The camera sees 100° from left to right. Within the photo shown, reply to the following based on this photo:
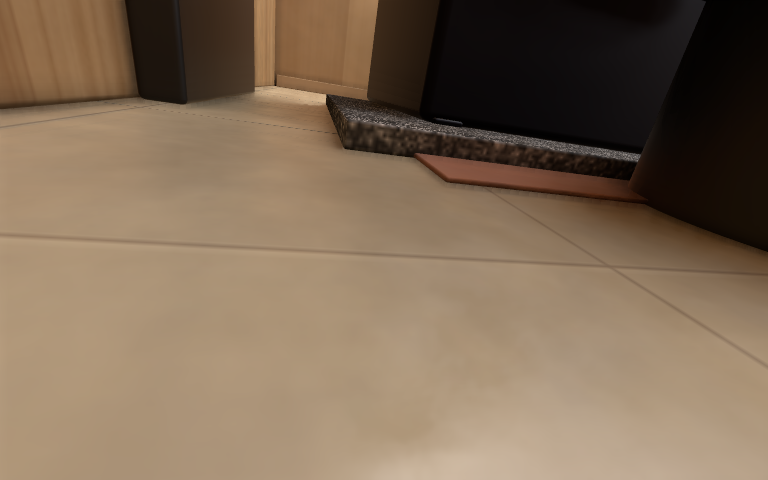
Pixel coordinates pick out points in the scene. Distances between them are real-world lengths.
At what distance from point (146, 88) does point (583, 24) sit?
2.619ft

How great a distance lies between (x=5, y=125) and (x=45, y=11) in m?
0.195

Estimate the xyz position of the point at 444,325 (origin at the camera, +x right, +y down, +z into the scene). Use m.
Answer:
(0.023, 0.033, 0.125)

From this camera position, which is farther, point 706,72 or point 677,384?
point 706,72

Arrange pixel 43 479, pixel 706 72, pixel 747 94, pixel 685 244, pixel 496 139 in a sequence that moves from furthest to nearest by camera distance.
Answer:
pixel 496 139 > pixel 706 72 > pixel 747 94 > pixel 685 244 > pixel 43 479

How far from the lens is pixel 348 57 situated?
96.05 inches

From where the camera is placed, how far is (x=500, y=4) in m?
0.555

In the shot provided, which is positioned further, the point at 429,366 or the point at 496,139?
the point at 496,139

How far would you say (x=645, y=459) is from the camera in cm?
8.6

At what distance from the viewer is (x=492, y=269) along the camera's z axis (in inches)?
6.92

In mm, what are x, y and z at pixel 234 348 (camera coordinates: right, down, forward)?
(-46, 33, 99)

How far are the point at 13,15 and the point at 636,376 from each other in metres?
0.595

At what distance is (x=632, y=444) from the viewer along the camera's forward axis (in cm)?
9.0

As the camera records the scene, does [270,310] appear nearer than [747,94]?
Yes

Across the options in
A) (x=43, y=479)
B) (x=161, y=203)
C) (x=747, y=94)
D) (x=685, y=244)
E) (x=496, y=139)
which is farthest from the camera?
(x=496, y=139)

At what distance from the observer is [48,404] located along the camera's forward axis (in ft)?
0.247

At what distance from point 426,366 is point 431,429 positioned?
2.2cm

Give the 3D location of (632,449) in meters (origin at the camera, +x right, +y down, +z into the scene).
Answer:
(0.068, 0.057, 0.088)

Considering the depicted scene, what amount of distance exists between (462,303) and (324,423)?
0.260 ft

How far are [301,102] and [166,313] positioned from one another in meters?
1.224

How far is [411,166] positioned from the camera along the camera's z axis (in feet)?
1.326

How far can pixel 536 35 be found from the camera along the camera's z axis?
58.7 cm

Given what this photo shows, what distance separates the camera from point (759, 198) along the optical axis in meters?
0.298
